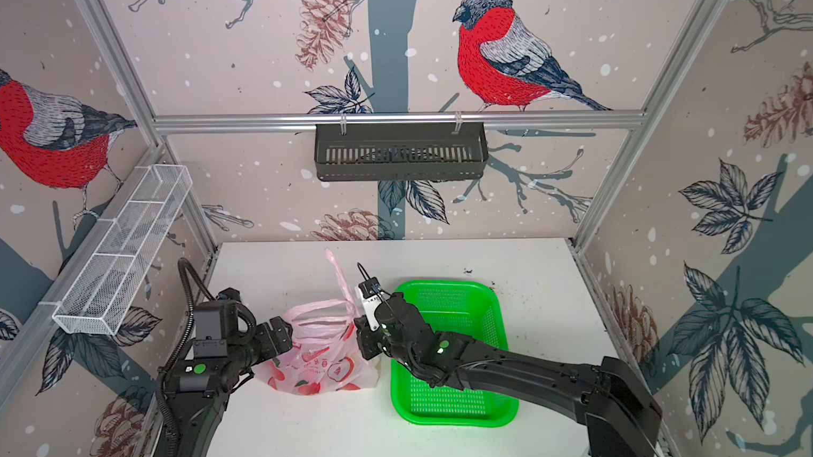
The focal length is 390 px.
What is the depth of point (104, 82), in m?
0.849
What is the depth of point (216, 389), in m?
0.518
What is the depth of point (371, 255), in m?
1.278
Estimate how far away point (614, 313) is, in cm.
111.7
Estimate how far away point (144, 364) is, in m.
0.951
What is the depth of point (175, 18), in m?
0.807
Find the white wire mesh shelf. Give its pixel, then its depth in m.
(122, 247), 0.810 m
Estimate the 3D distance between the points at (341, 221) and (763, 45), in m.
0.999
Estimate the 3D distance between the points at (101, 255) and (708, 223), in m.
1.202
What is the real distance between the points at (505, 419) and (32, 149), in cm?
99.9
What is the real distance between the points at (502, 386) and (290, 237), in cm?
90.7
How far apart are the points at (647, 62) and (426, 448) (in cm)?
100.0
